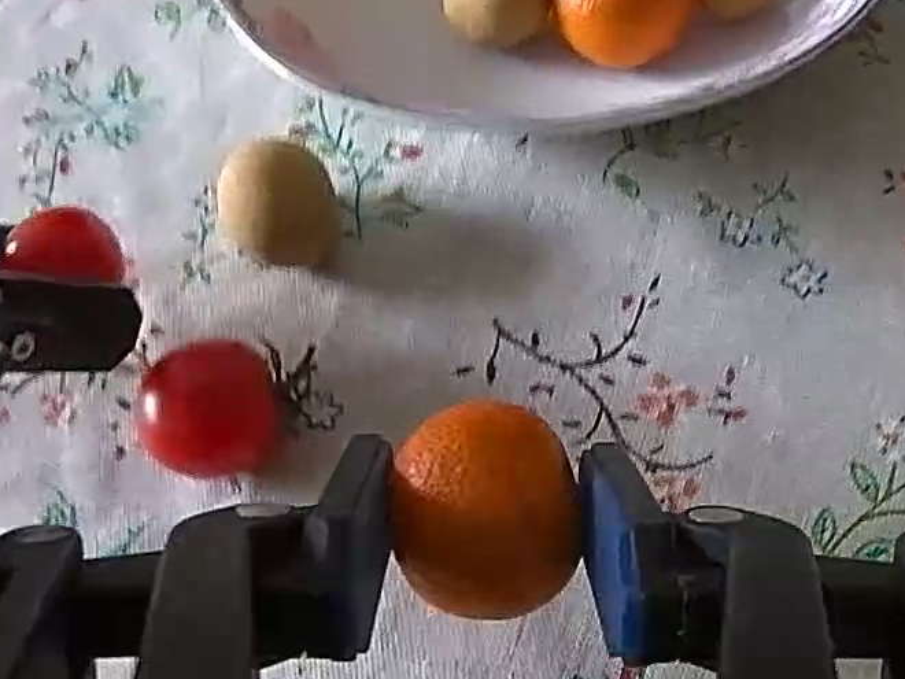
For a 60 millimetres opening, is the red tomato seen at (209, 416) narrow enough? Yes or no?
yes

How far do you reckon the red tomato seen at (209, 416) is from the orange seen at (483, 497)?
79 millimetres

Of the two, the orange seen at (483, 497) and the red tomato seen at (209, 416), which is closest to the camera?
the orange

